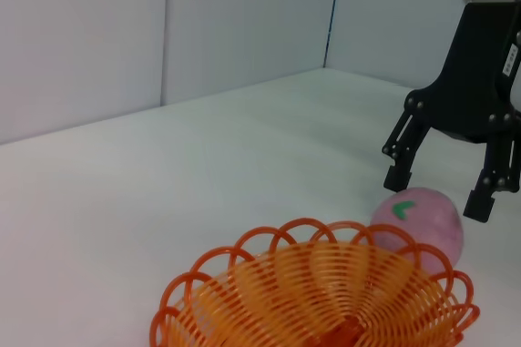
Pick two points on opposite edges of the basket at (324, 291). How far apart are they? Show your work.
Physical size ≈ 16.6 cm
Edges: (171, 282), (471, 282)
Size in pixels = 471 - 171 = 300 px
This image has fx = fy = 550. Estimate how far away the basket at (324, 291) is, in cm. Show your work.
Depth = focal length * physical size / size in pixels = 550 * 16.6 / 300 = 30.4 cm
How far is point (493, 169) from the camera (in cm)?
36.2
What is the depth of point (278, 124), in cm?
62.1
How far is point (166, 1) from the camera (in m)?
0.58
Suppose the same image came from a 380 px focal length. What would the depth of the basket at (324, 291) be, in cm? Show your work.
Depth = focal length * physical size / size in pixels = 380 * 16.6 / 300 = 21.0 cm
